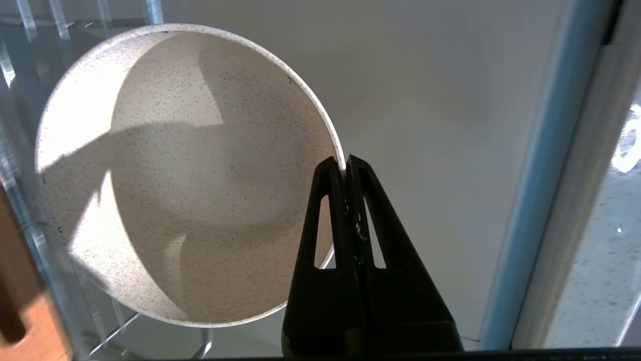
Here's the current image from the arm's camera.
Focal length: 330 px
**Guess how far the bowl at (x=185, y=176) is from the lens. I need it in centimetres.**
17.8 cm

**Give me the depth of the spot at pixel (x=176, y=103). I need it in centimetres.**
16.0 cm

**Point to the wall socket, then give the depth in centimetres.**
I can't spot any wall socket.

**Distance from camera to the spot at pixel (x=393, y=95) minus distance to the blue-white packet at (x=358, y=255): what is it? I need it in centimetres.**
There isn't a blue-white packet in this view.

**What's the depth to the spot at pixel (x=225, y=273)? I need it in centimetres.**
17.4 cm

